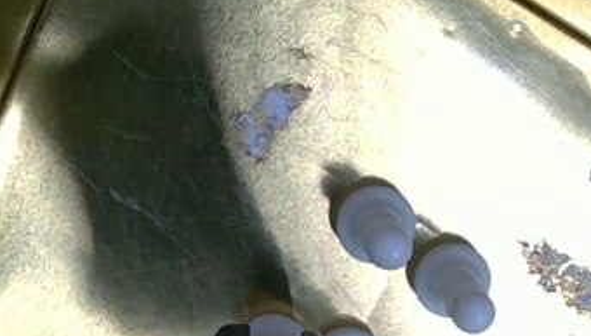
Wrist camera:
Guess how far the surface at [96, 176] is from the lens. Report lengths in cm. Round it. About 15 centimeters
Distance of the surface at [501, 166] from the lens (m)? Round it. About 0.16 meters
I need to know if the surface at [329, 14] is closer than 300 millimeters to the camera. Yes
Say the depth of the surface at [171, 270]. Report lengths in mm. About 156 millimeters
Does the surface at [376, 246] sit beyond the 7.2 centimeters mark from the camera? Yes
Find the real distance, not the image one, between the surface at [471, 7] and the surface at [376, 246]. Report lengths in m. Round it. About 0.05 meters
